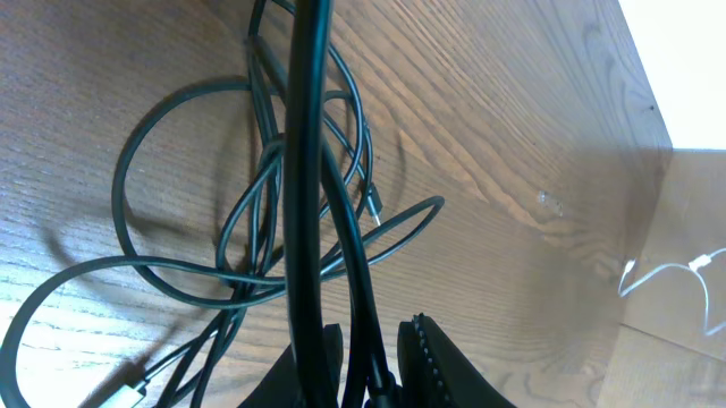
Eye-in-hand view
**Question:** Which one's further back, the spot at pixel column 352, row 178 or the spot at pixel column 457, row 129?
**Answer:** Looking at the spot at pixel column 352, row 178 and the spot at pixel column 457, row 129, the one further back is the spot at pixel column 457, row 129.

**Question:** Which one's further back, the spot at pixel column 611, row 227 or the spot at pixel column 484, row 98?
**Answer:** Looking at the spot at pixel column 611, row 227 and the spot at pixel column 484, row 98, the one further back is the spot at pixel column 611, row 227.

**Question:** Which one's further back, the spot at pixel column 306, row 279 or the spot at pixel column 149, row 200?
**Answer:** Looking at the spot at pixel column 306, row 279 and the spot at pixel column 149, row 200, the one further back is the spot at pixel column 149, row 200.

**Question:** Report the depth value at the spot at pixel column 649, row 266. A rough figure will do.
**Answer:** The spot at pixel column 649, row 266 is at a depth of 78 cm.

